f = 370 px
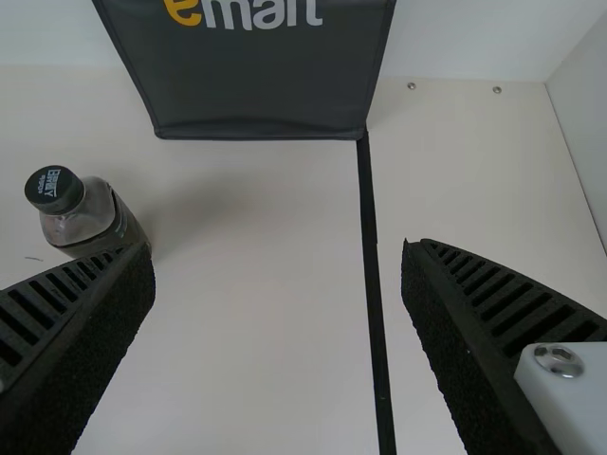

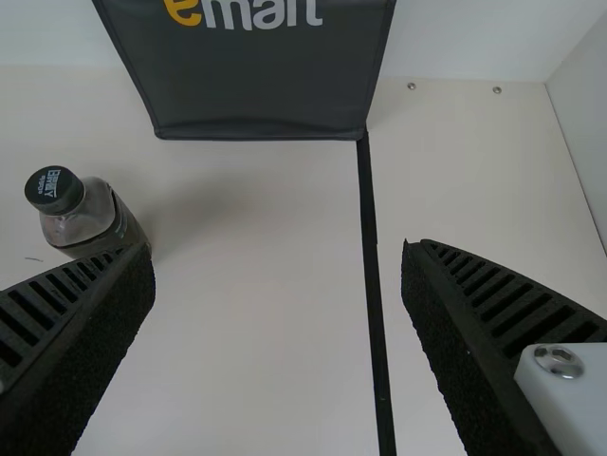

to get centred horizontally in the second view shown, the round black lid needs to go right.
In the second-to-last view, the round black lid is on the left.
